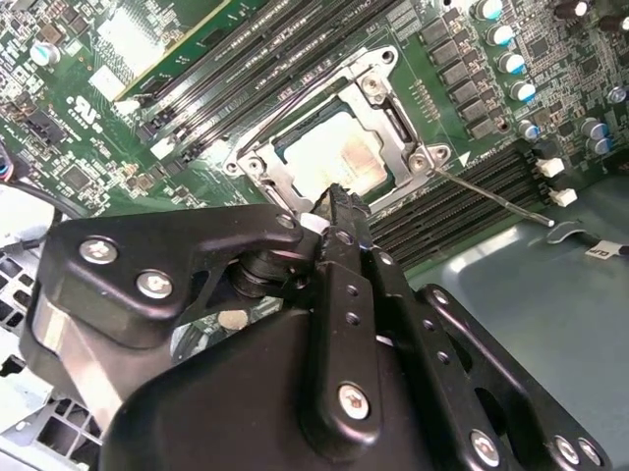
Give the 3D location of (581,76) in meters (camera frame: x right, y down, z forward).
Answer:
(0.126, -0.074, 0.180)

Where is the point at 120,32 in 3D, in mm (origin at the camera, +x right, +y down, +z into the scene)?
(-86, -90, 173)

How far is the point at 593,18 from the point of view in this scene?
6.60 inches

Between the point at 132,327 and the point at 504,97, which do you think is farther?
the point at 504,97

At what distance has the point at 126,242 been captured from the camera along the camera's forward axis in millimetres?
74

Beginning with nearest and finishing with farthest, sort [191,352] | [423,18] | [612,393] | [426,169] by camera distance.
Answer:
[612,393] < [423,18] < [426,169] < [191,352]

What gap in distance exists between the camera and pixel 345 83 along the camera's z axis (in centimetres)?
18.2

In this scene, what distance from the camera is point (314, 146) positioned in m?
0.191

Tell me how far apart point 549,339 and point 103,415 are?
173 millimetres

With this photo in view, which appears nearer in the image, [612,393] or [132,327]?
[132,327]

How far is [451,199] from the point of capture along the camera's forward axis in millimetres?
212

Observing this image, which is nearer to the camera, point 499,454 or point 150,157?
point 499,454

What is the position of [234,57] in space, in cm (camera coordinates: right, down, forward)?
(-3.5, -8.0, 17.5)

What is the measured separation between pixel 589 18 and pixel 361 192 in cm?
12.5

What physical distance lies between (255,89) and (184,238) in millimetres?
121

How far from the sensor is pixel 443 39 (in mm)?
173

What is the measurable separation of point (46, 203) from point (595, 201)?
0.309 m

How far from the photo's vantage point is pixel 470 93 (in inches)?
7.02

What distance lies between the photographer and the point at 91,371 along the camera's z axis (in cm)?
6.4

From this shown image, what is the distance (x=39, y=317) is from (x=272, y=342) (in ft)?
0.139

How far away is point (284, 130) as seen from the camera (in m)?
0.191

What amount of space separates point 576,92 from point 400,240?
0.367ft

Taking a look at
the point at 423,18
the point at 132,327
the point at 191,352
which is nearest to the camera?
the point at 132,327
